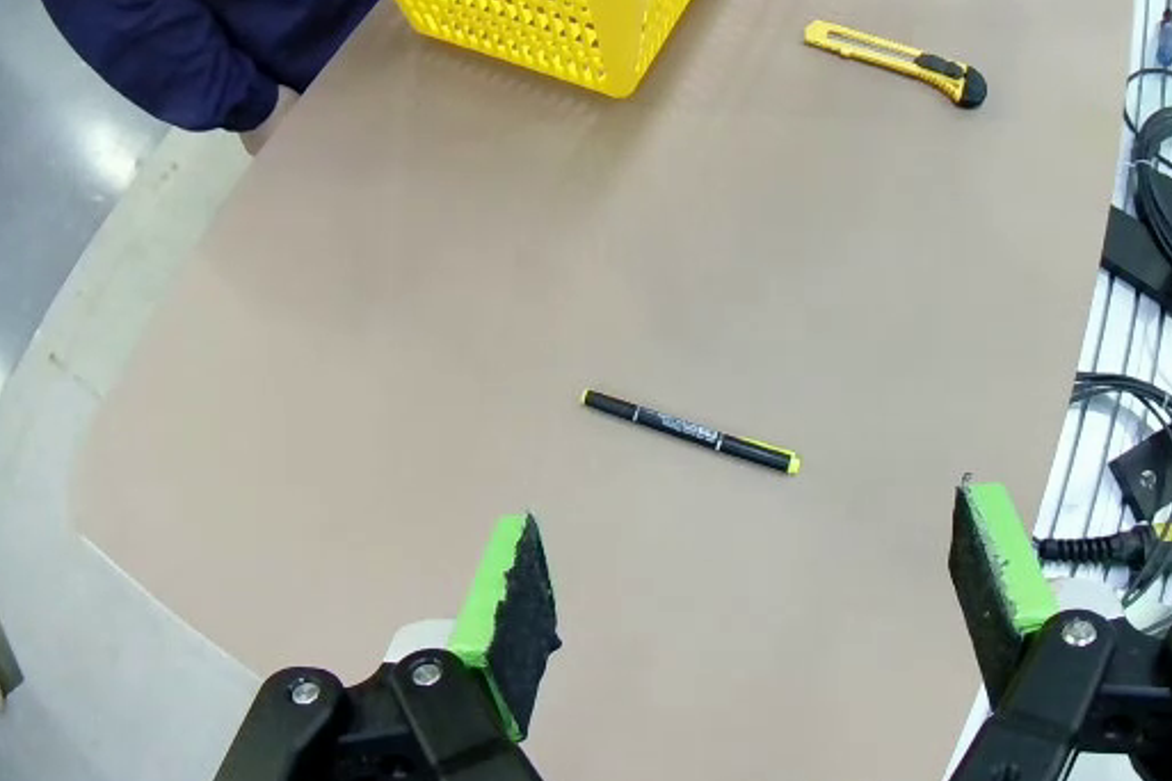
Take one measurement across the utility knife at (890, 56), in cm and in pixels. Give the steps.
Real size: about 14.5 cm
Endpoints: (809, 24), (985, 94)
Apparent size = sqrt((985 - 809)^2 + (94 - 24)^2) = 189 px
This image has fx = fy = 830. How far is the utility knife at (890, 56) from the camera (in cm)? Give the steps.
Depth = focal length * real size / apparent size = 830 * 14.5 / 189 = 63.7 cm
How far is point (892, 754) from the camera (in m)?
0.404
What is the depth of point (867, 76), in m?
0.603
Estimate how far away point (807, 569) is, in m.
0.451
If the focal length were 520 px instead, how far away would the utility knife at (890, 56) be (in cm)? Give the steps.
Depth = focal length * real size / apparent size = 520 * 14.5 / 189 = 39.9 cm
